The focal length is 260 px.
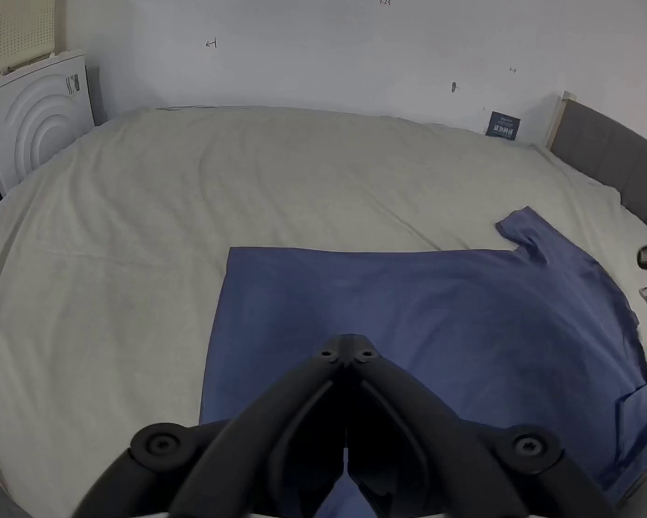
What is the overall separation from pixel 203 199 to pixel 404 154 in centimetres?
47.3

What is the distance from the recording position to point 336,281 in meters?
0.308

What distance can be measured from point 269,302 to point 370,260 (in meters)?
0.136

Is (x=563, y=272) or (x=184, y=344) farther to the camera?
(x=563, y=272)

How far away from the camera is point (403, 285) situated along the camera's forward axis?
0.310 meters

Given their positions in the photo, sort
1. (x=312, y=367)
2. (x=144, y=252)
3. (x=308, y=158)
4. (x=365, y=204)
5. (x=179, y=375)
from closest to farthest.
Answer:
1. (x=312, y=367)
2. (x=179, y=375)
3. (x=144, y=252)
4. (x=365, y=204)
5. (x=308, y=158)

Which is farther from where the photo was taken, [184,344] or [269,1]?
[269,1]

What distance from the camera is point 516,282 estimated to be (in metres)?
0.310

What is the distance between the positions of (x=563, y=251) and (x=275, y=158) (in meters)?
0.611

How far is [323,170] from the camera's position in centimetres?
49.4

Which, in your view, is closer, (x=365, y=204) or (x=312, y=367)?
(x=312, y=367)

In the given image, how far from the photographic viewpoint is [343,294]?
29.6cm

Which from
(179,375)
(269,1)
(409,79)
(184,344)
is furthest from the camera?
(409,79)

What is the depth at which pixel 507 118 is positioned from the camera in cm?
87.4

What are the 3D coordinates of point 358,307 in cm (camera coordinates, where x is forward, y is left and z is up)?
(28.6, -3.7, -5.4)

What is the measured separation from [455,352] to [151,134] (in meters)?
0.850

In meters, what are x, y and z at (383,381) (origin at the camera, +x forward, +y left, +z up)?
(0.075, -0.018, -0.038)

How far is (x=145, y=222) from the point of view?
13.73 inches

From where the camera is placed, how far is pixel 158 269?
0.966 ft

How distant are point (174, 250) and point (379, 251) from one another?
275mm

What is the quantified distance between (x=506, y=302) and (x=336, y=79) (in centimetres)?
92.7

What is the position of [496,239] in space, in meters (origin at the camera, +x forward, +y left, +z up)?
(0.385, -0.292, 0.025)

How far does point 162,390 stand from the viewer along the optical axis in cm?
20.2
